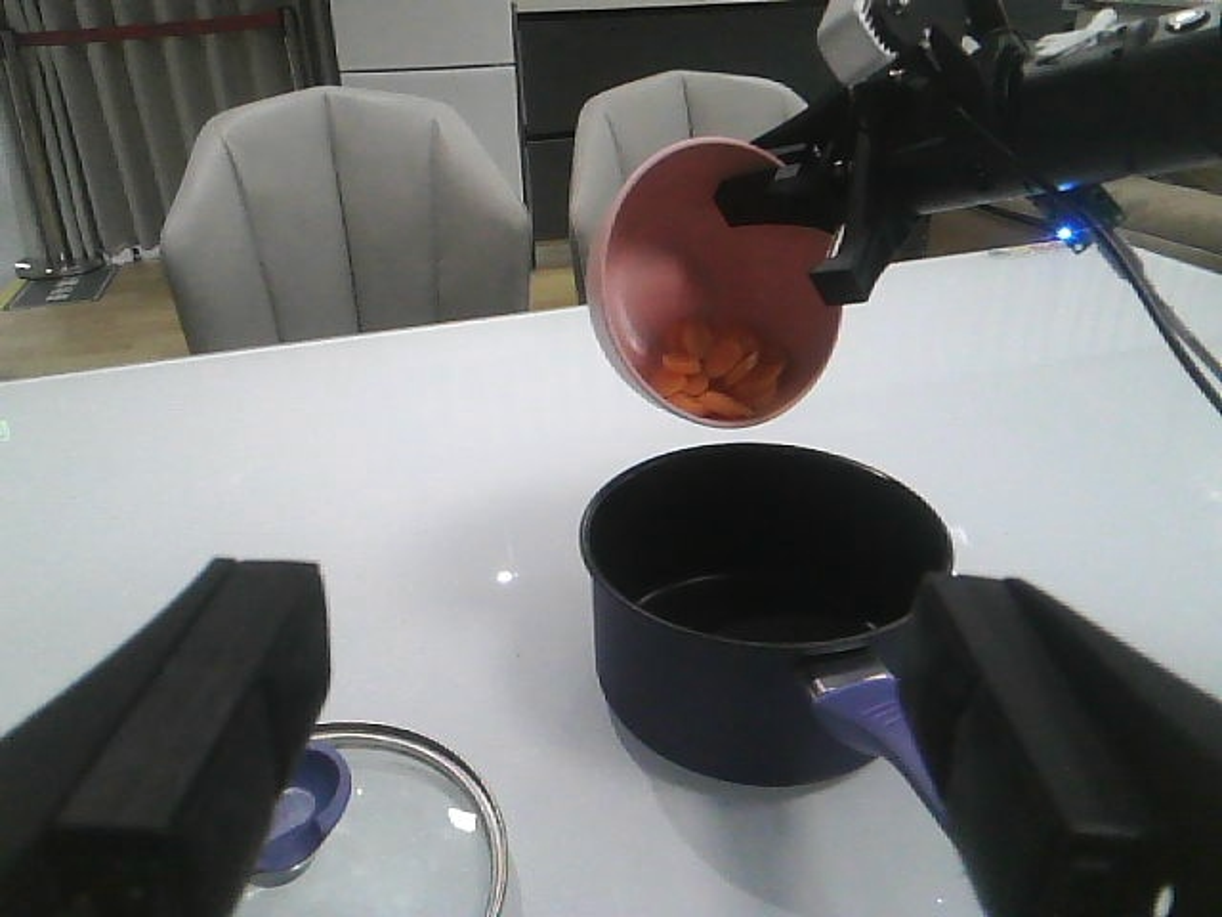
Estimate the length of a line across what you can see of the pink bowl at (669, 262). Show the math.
Physical size ≈ 12.9 cm
Edges: (634, 173), (791, 405)
Apparent size = √((791 - 634)² + (405 - 173)²) = 280 px
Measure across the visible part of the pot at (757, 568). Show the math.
Physical size ≈ 17.4 cm
Edges: (753, 783), (771, 446)
Apparent size = √((771 - 753)² + (783 - 446)²) = 337 px
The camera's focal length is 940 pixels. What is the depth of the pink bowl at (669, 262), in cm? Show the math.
Depth = focal length × physical size / apparent size = 940 × 12.9 / 280 = 43.3 cm
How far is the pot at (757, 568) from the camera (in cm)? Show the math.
Depth = focal length × physical size / apparent size = 940 × 17.4 / 337 = 48.5 cm
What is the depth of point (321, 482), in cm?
67.2
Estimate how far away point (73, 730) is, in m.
0.07
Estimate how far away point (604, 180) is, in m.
1.33
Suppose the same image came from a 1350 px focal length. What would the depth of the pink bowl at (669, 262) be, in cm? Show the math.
Depth = focal length × physical size / apparent size = 1350 × 12.9 / 280 = 62.2 cm
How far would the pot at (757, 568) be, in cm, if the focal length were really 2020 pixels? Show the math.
Depth = focal length × physical size / apparent size = 2020 × 17.4 / 337 = 104.3 cm
